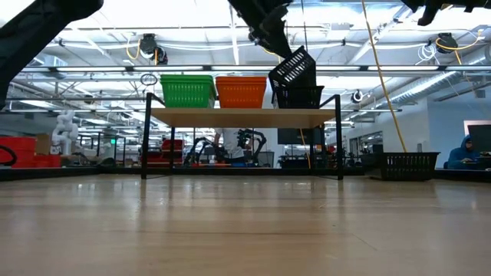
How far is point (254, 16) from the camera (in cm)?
52.2
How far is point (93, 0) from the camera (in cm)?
45.0
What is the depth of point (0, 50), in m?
0.381
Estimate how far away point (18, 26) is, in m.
0.391
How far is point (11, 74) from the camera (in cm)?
40.9
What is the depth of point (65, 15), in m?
0.428
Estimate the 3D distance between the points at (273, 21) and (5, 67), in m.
0.445
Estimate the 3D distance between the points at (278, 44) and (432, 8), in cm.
28.4
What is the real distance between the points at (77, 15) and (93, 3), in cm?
3.8
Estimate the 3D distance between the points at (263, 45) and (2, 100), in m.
0.496
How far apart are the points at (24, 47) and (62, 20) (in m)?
0.076
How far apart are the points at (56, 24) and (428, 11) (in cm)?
67.3
